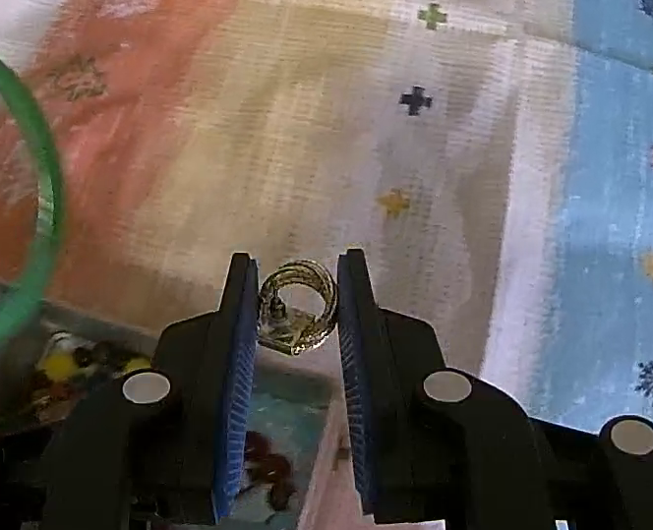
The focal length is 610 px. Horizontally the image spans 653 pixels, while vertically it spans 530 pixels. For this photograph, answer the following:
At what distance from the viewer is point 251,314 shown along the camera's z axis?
11.2 centimetres

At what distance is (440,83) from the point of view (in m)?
0.299

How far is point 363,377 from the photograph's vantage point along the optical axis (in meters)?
0.090

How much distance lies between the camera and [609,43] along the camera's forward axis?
0.305m

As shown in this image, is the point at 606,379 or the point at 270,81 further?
the point at 270,81

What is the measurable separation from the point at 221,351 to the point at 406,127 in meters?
0.224

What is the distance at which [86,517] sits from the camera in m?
0.061

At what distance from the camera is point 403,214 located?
278mm

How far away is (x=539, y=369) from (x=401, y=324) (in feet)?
0.559

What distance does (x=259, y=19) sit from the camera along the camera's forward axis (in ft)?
1.051

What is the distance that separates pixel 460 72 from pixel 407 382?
0.814ft

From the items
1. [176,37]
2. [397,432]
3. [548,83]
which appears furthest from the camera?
[176,37]

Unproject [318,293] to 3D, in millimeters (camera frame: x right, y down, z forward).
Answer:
(-2, 6, 121)

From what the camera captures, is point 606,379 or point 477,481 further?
point 606,379

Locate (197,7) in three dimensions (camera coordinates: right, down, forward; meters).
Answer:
(-0.077, -0.149, 0.326)

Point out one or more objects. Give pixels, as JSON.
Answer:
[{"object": "open jewelry box", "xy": [299, 510]}, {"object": "small gold ring", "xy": [304, 304]}]

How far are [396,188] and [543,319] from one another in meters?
0.092

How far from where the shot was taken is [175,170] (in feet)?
0.964
